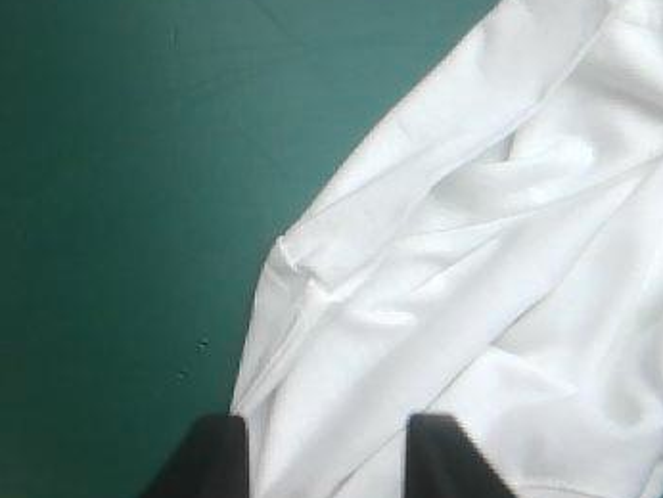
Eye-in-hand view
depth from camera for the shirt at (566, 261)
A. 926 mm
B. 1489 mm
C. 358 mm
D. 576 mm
C
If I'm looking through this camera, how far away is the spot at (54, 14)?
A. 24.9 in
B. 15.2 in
B
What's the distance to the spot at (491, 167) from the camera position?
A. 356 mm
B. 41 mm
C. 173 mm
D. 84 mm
A
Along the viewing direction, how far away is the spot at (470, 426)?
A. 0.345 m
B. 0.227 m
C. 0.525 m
A
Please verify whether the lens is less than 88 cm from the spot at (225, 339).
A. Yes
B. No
A
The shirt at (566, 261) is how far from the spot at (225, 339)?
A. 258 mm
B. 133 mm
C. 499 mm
B
